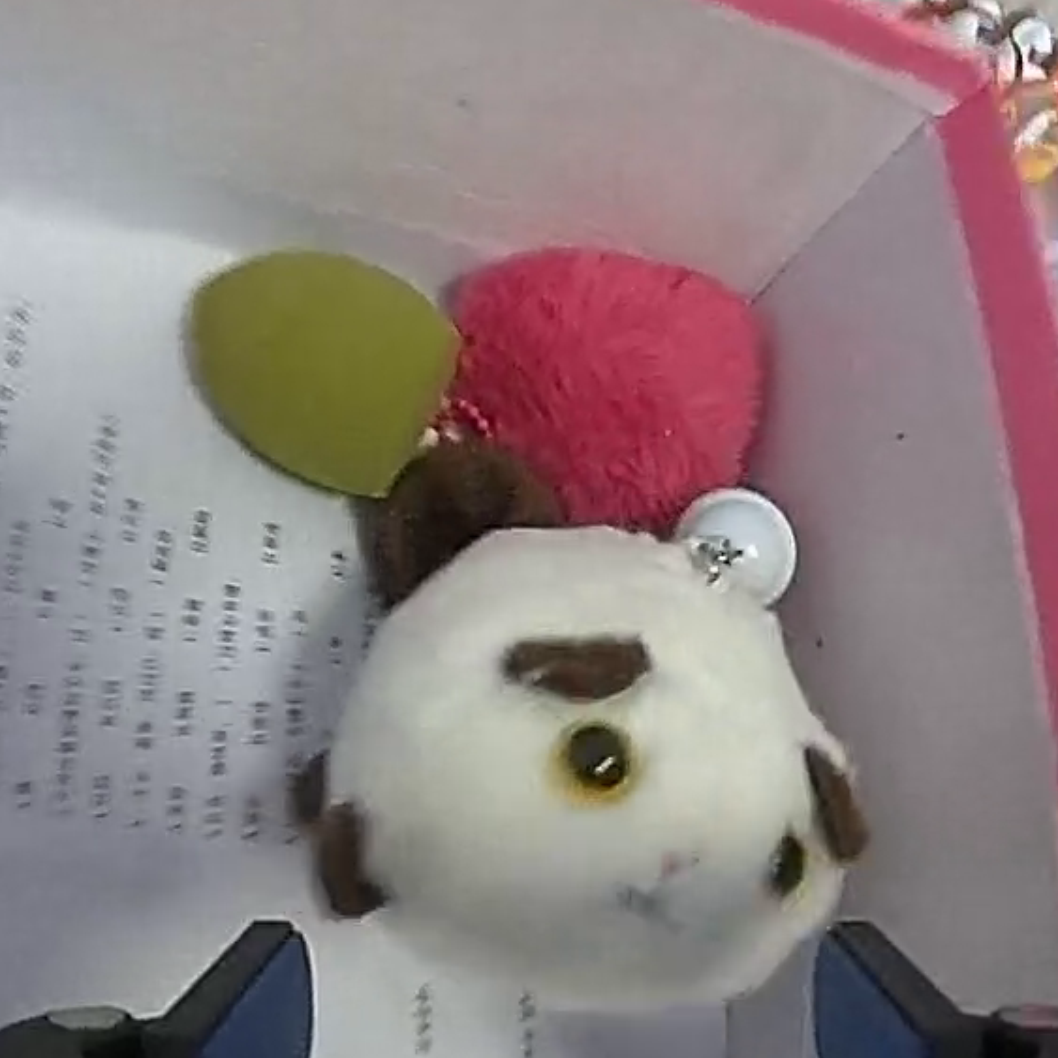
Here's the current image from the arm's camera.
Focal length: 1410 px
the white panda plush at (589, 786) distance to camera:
18 cm
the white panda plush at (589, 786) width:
8 cm
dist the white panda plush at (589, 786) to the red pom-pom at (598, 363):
10 cm
